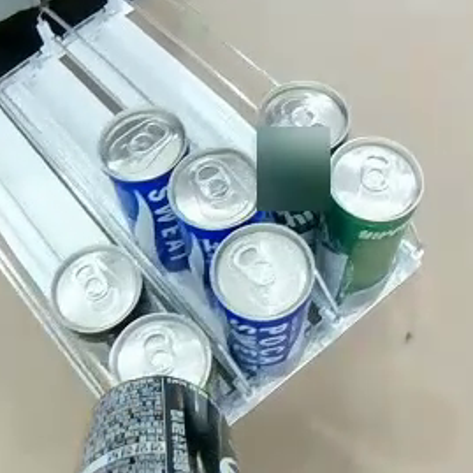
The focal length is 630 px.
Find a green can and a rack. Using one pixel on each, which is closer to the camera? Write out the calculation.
Green can: at (377, 174), depth ≈ 31.8 cm
Rack: at (13, 157), depth ≈ 52.3 cm
Comparison: 31.8 < 52.3
Answer: green can
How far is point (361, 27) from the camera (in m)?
0.517
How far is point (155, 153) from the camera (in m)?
0.343
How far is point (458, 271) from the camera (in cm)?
43.7
